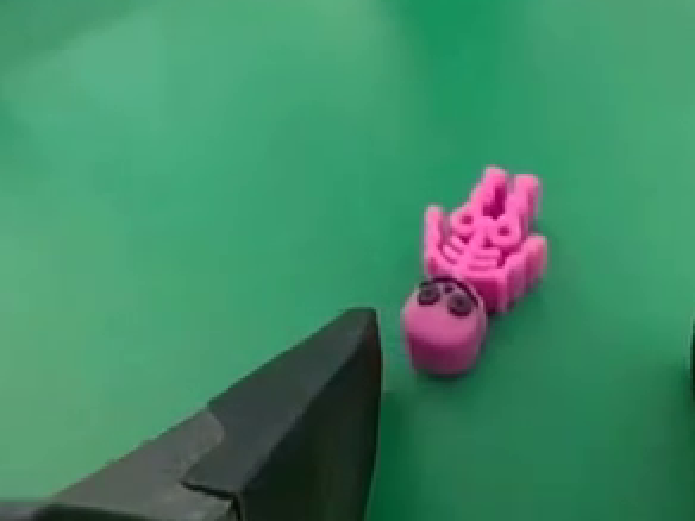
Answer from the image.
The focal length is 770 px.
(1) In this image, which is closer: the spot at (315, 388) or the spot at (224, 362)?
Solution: the spot at (315, 388)
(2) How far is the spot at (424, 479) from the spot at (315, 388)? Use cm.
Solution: roughly 3.1 centimetres
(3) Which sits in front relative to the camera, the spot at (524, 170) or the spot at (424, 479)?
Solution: the spot at (424, 479)
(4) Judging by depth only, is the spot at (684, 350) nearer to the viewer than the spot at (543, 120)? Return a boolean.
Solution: true
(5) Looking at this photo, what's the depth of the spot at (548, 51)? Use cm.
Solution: roughly 16.3 centimetres
